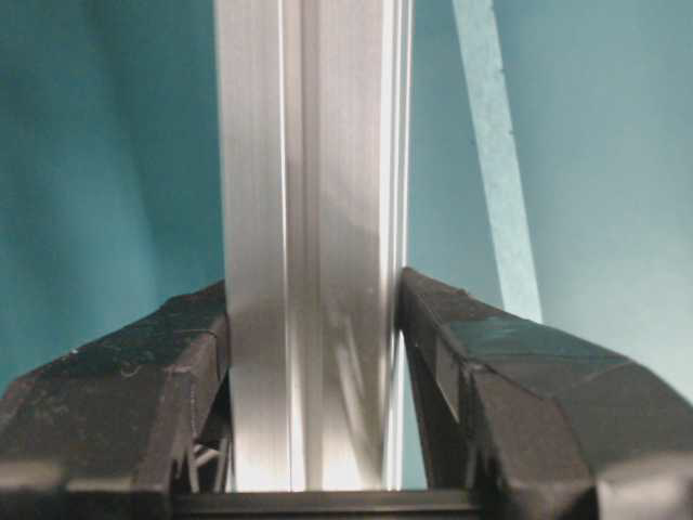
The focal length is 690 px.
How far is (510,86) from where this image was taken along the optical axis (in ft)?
0.702

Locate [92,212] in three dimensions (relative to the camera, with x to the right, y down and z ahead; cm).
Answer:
(-8.3, -1.5, 23.6)

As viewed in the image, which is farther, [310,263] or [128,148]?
[128,148]

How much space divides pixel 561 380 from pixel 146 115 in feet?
0.596

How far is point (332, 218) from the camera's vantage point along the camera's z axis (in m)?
0.125

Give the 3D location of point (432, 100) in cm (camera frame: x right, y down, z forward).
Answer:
(3.1, -4.9, 21.7)

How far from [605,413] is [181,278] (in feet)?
0.605

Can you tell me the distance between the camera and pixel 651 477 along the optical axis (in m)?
0.063

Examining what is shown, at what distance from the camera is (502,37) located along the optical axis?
21.1 cm

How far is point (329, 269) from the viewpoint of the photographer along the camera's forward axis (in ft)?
0.420

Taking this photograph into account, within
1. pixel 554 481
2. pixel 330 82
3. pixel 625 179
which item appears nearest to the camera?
pixel 554 481

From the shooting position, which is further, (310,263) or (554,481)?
(310,263)

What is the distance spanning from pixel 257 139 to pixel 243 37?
0.017m

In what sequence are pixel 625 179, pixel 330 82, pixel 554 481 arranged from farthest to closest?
pixel 625 179 > pixel 330 82 > pixel 554 481

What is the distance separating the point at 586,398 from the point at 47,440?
0.057m

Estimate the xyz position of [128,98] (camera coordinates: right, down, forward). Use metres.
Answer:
(-0.067, -0.052, 0.226)

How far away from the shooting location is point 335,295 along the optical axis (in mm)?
129

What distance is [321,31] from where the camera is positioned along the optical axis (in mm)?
118

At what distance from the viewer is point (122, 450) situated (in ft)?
0.221

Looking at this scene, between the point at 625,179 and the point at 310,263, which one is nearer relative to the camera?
the point at 310,263

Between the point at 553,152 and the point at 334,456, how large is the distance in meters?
0.128

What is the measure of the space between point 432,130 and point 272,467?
125 mm

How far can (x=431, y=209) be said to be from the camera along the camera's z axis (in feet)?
0.739
